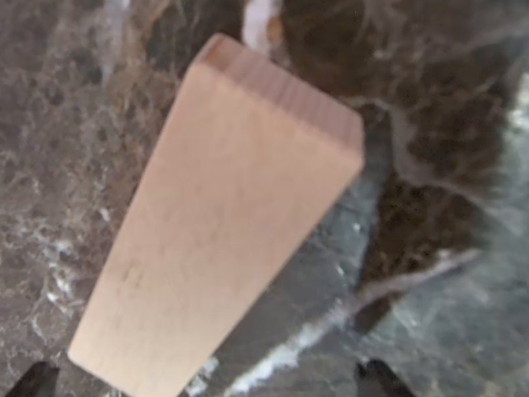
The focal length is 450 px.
Q: Locate the loose plank and estimate the distance from the camera (m).
A: [213, 231], 0.08 metres
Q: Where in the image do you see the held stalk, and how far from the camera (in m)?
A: I can't see the held stalk here.
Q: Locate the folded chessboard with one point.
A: I can't find the folded chessboard in this picture.
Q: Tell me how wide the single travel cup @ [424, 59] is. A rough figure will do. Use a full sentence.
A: I can't tell, because I don't see any single travel cup.
